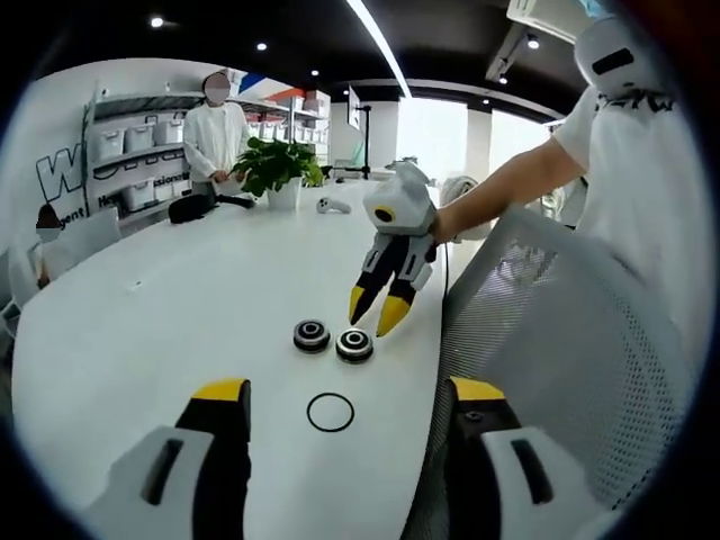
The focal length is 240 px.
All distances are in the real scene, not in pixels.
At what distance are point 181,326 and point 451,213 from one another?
433mm

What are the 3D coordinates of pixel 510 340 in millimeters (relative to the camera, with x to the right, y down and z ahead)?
(169, 73, 215)

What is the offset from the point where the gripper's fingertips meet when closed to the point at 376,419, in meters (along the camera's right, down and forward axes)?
(0.015, 0.077, 0.077)

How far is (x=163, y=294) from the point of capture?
0.339 meters

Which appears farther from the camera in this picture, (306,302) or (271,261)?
(271,261)

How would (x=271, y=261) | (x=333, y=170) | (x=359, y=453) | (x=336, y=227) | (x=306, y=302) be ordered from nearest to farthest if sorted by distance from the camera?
(x=359, y=453) → (x=306, y=302) → (x=271, y=261) → (x=336, y=227) → (x=333, y=170)

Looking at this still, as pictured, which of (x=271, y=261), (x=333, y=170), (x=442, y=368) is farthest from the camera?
(x=333, y=170)

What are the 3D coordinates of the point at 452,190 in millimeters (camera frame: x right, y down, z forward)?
(403, -349, 894)

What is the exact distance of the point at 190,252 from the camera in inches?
19.93

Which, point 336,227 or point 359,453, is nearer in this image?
point 359,453

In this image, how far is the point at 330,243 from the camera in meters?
0.573

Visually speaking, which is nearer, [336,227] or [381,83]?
[336,227]

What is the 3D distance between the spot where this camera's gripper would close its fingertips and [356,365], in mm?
144

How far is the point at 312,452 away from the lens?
6.22 inches

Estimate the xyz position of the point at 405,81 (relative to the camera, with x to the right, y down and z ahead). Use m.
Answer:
(0.969, -3.792, 3.473)

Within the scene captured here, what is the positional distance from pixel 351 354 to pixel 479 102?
6.186 metres

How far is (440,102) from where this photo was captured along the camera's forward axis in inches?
165.65

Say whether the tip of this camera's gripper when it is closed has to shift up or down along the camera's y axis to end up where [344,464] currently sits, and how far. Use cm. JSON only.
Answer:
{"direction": "down", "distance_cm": 9.9}

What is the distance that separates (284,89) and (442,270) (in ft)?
15.444

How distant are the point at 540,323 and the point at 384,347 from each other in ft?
0.604

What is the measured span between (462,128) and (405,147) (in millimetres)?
1487

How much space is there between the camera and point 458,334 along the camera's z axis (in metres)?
0.304

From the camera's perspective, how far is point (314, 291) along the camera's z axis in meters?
0.381

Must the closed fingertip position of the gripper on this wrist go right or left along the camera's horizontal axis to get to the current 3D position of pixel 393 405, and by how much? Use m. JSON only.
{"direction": "right", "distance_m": 0.033}

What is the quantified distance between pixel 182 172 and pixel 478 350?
126.65 inches

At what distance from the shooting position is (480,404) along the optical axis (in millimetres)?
78

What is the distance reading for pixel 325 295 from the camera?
0.373m
